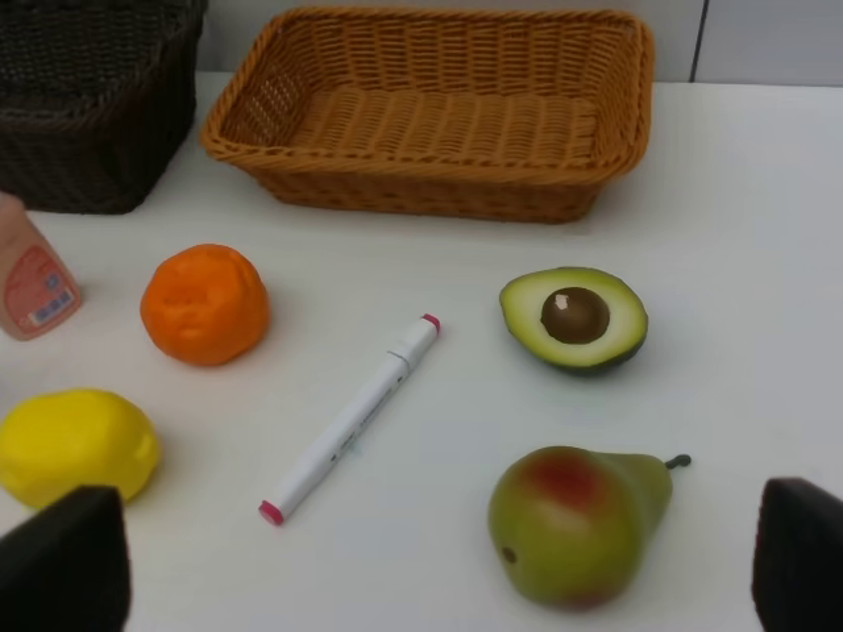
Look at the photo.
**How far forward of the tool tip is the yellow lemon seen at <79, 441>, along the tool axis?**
237 mm.

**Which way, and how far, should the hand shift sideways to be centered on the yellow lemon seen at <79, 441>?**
Left: 169 mm.

